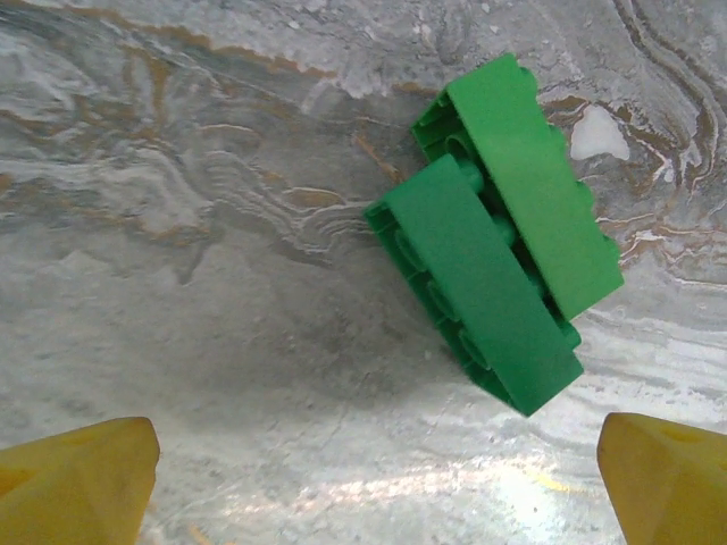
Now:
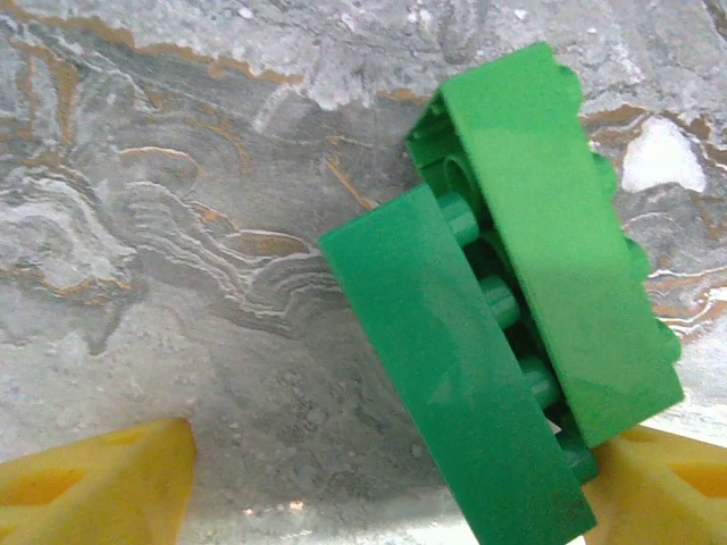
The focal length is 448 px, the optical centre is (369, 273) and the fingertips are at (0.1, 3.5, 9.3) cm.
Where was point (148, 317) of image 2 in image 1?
[223, 254]
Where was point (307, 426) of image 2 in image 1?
[345, 337]
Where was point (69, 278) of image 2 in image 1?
[162, 225]
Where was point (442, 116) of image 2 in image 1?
[446, 107]
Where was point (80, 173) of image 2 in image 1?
[170, 144]
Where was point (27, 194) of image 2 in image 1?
[130, 160]
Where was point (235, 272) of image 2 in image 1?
[289, 219]
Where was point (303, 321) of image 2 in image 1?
[341, 256]
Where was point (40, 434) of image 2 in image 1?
[141, 347]
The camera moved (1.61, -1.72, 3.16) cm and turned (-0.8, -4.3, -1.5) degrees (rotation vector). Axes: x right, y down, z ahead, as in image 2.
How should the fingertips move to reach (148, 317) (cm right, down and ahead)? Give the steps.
Match in image 1: (223, 254)
Lens distortion: small
With the camera's turn undone = (223, 254) rotated by (0.8, 4.3, 1.5) degrees = (260, 245)
Parallax in x = 260 - 148 = 112 px
Pixels from centre = 260 - 369 = -109 px
Depth = (focal length * move right - pixels from centre * move ahead) / parallax = (448 * 1.61 - (-109) * 3.16) / 112 = (721.28 - (-344.44)) / 112 = 1065.72 / 112 = 9.5 cm
Right of the camera = (x - centre x) * depth / focal length = (148 - 369) * 9.5 / 448 = -4.7 cm
Down from the camera = (y - centre y) * depth / focal length = (317 - 273) * 9.5 / 448 = 0.9 cm
From the fingertips = (right, down, depth) - fingertips = (-4.7, 0.9, 9.5) - (0.1, 3.5, 9.3) = (-4.8, -2.6, 0.2) cm
Would closing now pinch that exact spot? no
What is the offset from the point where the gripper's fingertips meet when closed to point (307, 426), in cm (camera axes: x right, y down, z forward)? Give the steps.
Match in image 1: (345, 337)
Lens distortion: small
With the camera's turn undone = (345, 337) rotated by (0.8, 4.3, 1.5) degrees = (377, 330)
Parallax in y = 330 - 426 = -96 px
Pixels from centre = 330 - 273 = 57 px
Depth = (focal length * move down - pixels from centre * move ahead) / parallax = (448 * (-1.72) - 57 * 3.16) / (-96) = (-770.56 - 180.12) / (-96) = -950.68 / (-96) = 9.9 cm
Right of the camera = (x - centre x) * depth / focal length = (307 - 369) * 9.9 / 448 = -1.4 cm
Down from the camera = (y - centre y) * depth / focal length = (426 - 273) * 9.9 / 448 = 3.4 cm
From the fingertips = (right, down, depth) - fingertips = (-1.4, 3.4, 9.9) - (0.1, 3.5, 9.3) = (-1.5, -0.1, 0.6) cm
Would closing now pinch that exact spot? maybe
